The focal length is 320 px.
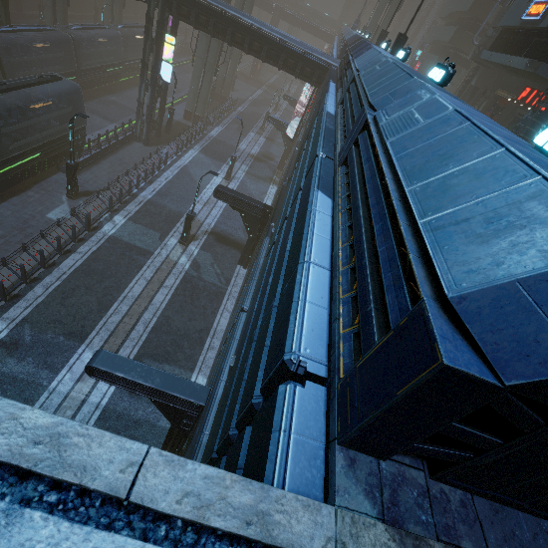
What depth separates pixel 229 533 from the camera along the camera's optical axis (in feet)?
6.01

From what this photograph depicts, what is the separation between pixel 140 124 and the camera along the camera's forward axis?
89.7 feet

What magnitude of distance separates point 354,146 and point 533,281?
16.5 ft

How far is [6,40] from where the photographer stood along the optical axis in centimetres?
2396

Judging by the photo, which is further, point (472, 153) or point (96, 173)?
point (96, 173)

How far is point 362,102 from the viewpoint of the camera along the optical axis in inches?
277

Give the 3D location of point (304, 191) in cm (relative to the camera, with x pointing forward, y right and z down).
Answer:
(697, 67, -182)

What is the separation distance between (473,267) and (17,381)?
52.1 ft

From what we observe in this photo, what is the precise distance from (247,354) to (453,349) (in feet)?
13.5

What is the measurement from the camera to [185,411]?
9884 mm

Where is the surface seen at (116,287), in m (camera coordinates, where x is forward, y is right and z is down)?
(17.05, -8.40, 0.70)

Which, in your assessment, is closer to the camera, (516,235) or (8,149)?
(516,235)

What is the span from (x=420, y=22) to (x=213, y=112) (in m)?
53.9

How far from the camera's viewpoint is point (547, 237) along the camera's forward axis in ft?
6.31

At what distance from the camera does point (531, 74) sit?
56.8ft

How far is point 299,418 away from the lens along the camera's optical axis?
2.64 metres

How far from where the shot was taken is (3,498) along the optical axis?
1.61 metres

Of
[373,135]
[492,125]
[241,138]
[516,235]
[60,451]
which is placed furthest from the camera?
[241,138]

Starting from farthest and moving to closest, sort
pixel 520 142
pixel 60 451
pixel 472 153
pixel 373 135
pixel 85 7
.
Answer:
1. pixel 85 7
2. pixel 373 135
3. pixel 520 142
4. pixel 472 153
5. pixel 60 451

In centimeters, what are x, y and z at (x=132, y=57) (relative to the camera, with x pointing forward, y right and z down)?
(3673, -1666, -2550)

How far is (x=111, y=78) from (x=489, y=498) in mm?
44890

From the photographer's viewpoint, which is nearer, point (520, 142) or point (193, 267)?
point (520, 142)

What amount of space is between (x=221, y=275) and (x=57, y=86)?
57.0 ft
